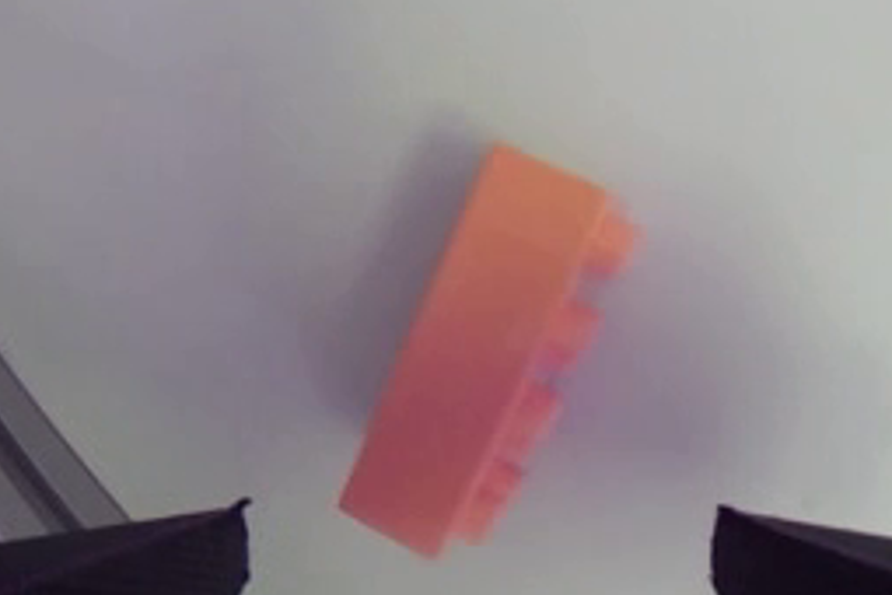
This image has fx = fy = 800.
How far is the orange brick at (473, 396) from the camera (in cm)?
12.2
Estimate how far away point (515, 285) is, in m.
0.113
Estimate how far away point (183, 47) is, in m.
0.159
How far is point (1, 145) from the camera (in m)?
0.176
